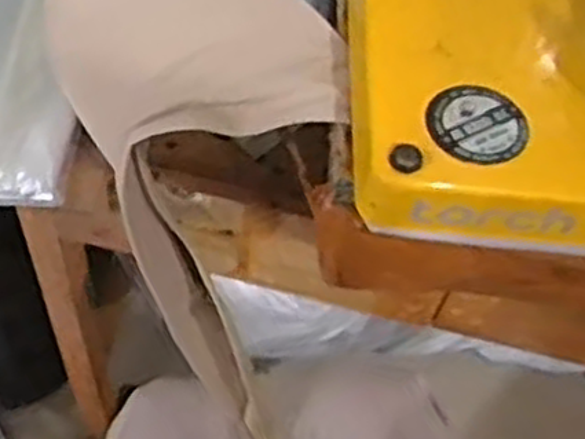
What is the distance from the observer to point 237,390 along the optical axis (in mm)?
581

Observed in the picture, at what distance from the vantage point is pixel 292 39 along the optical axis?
49.2 cm

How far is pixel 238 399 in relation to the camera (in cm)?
58.2

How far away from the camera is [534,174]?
1.404ft

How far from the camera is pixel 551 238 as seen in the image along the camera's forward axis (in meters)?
0.445

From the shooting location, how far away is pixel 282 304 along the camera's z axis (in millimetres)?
837

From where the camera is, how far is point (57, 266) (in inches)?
32.02

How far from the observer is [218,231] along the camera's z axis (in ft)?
2.295

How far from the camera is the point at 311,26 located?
0.495 meters
